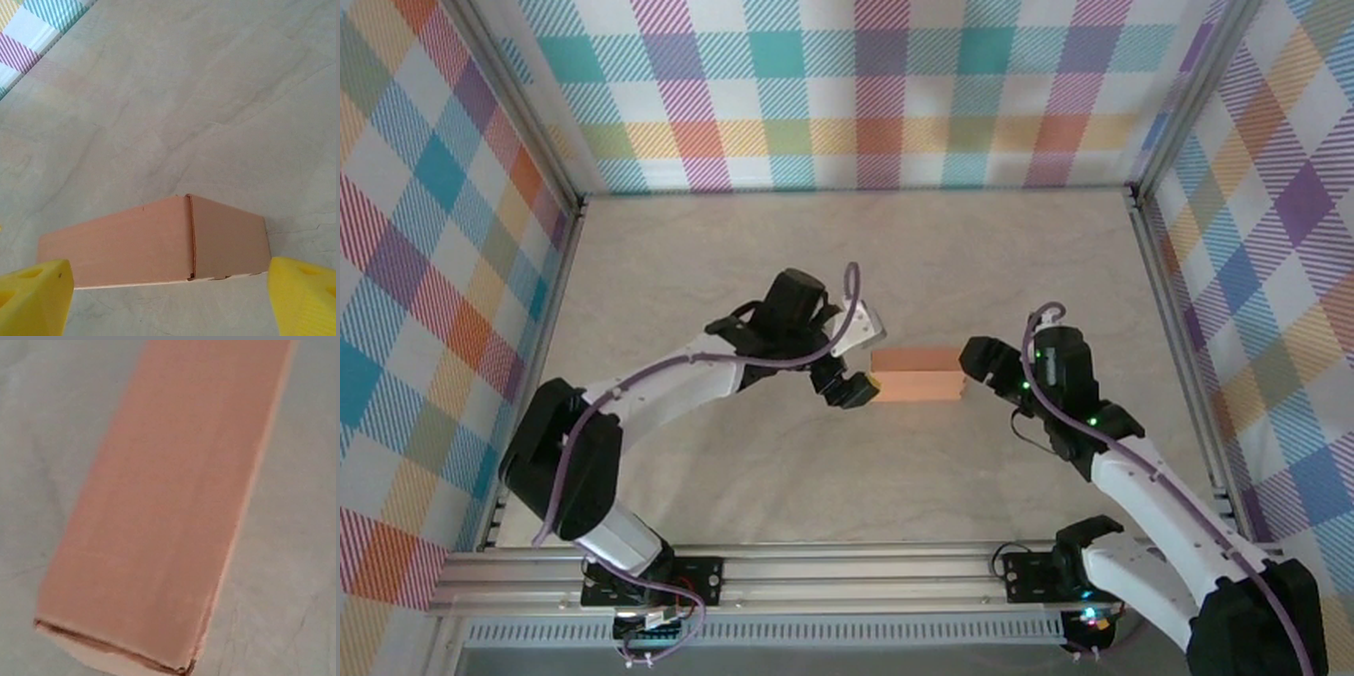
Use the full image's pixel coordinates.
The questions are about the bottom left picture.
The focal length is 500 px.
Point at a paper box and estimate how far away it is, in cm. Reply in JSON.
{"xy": [180, 465], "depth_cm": 13.2}
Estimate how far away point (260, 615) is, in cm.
21.9
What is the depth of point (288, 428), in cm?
25.2
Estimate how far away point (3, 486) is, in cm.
24.3
